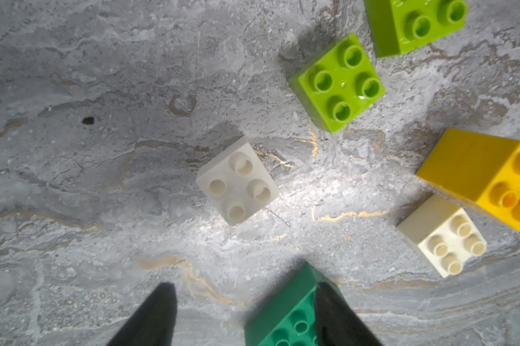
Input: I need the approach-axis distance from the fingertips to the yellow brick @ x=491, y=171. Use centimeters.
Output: about 3.8 centimeters
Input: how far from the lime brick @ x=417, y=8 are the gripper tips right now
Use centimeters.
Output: about 13.9 centimeters
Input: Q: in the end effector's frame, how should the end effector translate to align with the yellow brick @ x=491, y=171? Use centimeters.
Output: right by 11.5 centimeters, up by 3.4 centimeters
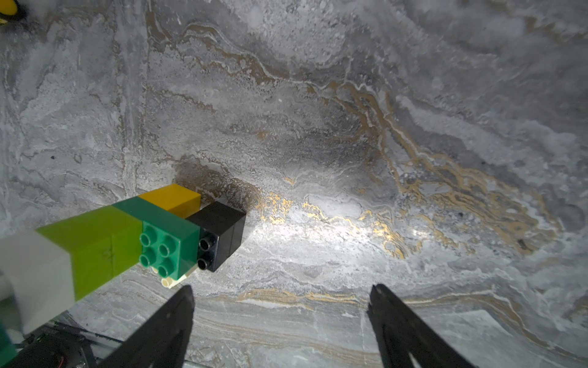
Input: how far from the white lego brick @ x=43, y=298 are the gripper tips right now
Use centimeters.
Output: about 11.1 centimeters
